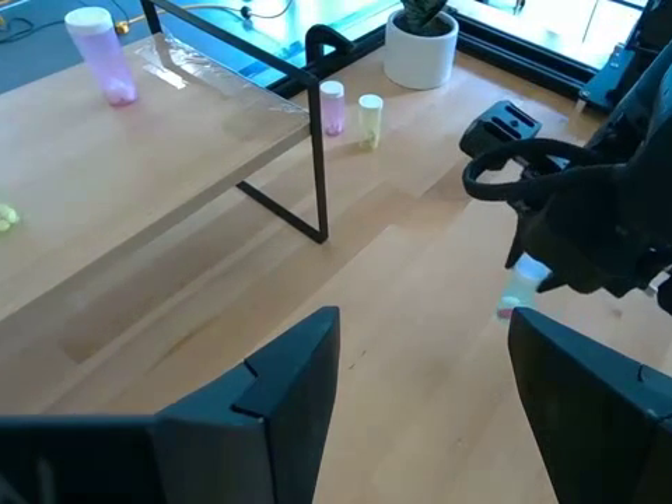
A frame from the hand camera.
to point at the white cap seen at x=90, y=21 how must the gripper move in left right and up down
8.1 inches to the left and 4.0 inches up

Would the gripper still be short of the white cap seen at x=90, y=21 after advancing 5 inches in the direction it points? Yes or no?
yes

